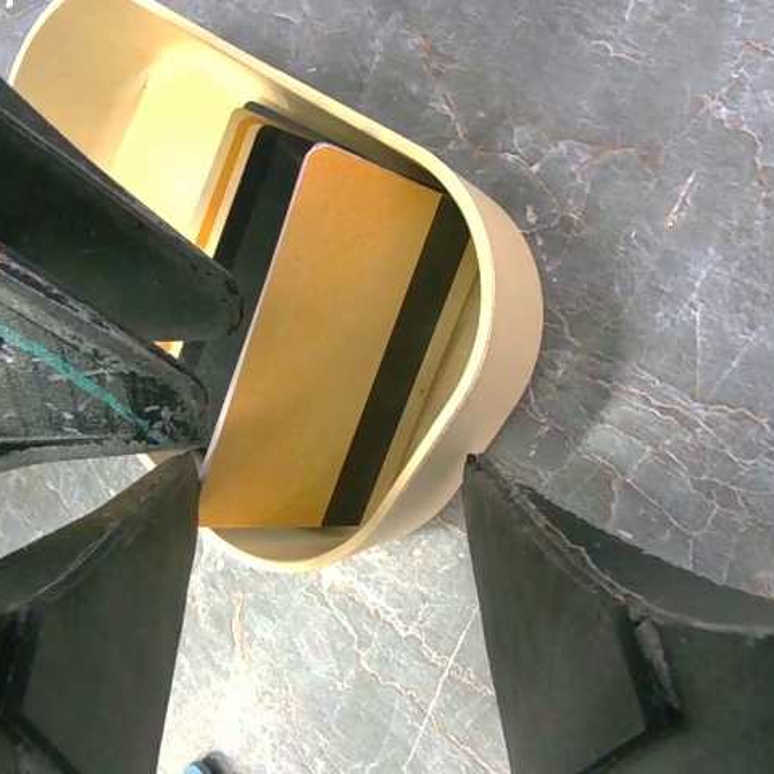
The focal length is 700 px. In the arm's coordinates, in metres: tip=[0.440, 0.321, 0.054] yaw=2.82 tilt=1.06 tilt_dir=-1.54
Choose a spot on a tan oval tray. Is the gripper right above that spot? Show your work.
Tan oval tray: at (134, 81)
Going straight down, the gripper lands at: (395, 463)
Error right in the image ≈ -0.104 m
Error up in the image ≈ 0.132 m
Image right, in the arm's axes = (cos(yaw), sin(yaw)) = (cos(2.82), sin(2.82)) = (-0.949, 0.316)
Image up, in the arm's axes = (-sin(yaw), cos(yaw)) = (-0.316, -0.949)
Move = error right × image right + error up × image up = -0.104 × (-0.949, 0.316) + 0.132 × (-0.316, -0.949) = (0.057, -0.158) m
Goal = tip + move = (0.440, 0.321) + (0.057, -0.158) = (0.497, 0.163) m
Length of the move = √(0.057² + (-0.158)²) = 0.168 m
Lined up (within 0.02 m)? 0.168 ≥ 0.02, so no
